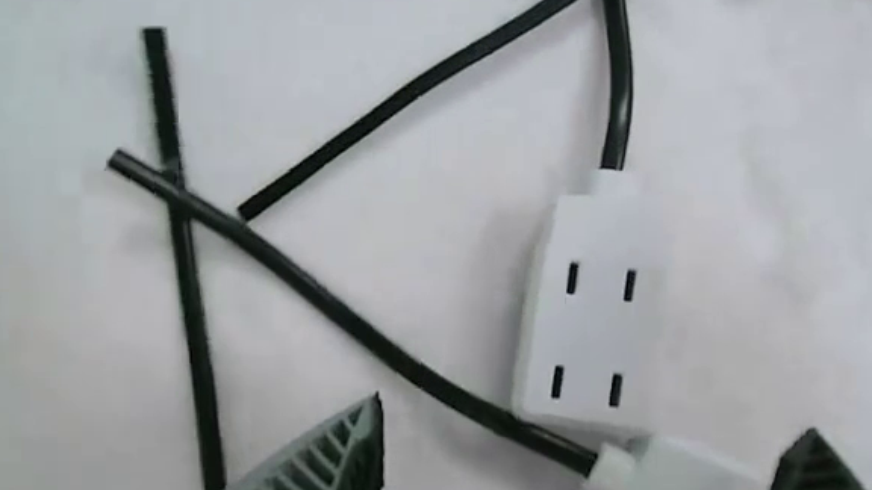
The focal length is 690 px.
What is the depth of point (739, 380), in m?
0.146
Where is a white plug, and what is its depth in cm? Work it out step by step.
Pixel: (591, 313)
Opposite edges: (578, 431), (604, 169)
Span in the image = √((604 - 578)² + (431 - 169)²) = 263 px
Actual span ≈ 5.3 cm
Depth = focal length × actual span / span in the image = 690 × 5.3 / 263 = 13.9 cm
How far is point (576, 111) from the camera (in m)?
0.145
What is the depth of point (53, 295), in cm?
15.4
